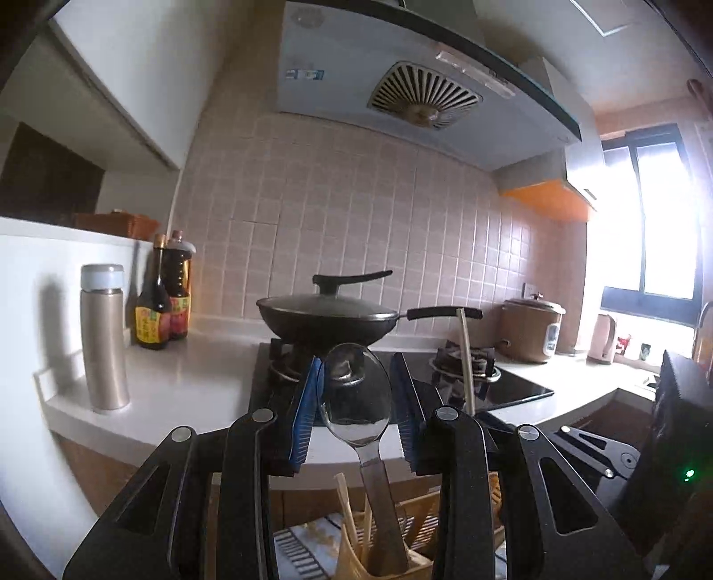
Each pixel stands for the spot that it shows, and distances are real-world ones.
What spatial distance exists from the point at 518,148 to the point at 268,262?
950 millimetres

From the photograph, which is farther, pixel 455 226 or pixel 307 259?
pixel 455 226

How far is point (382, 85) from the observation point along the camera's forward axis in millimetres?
633

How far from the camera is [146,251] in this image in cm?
54.7

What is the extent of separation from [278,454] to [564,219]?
1.587 m

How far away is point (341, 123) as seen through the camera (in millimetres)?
823

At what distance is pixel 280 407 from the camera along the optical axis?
0.269ft

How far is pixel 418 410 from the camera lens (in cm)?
8.1

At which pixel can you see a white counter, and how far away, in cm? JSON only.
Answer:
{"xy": [201, 384], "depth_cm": 42.2}

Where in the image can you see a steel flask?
(105, 335)

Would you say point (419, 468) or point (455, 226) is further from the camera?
point (455, 226)

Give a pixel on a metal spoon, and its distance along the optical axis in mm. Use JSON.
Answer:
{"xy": [357, 397], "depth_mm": 114}

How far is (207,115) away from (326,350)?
0.867m

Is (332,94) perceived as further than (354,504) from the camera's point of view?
Yes

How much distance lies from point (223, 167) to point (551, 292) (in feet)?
5.203

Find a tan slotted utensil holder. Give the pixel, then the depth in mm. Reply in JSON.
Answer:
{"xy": [419, 527], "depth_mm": 208}

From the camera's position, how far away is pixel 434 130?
0.841 m

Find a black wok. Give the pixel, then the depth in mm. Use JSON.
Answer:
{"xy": [328, 319], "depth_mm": 466}

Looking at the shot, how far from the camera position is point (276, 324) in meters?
0.506

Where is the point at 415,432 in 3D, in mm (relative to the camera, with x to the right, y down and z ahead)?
(17, 40, 72)

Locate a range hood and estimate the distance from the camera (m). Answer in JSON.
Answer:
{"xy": [401, 89], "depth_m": 0.622}

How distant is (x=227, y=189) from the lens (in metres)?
0.750

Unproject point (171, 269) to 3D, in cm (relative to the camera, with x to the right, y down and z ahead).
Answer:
(-47.6, -6.7, 59.1)
